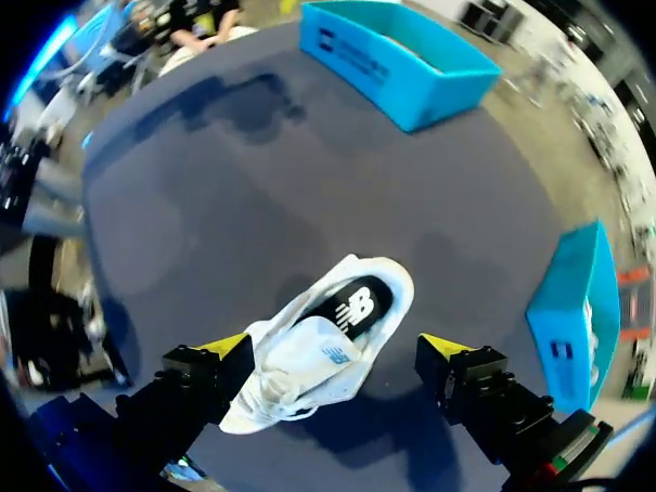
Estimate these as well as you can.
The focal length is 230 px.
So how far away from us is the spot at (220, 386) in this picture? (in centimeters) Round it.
approximately 7 centimeters

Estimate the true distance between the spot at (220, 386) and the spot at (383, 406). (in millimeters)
approximately 279 millimeters

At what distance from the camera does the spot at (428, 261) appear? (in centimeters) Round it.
approximately 31 centimeters

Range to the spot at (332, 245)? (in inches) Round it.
approximately 12 inches

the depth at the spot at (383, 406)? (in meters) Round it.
approximately 0.26 meters

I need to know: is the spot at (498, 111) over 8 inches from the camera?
yes

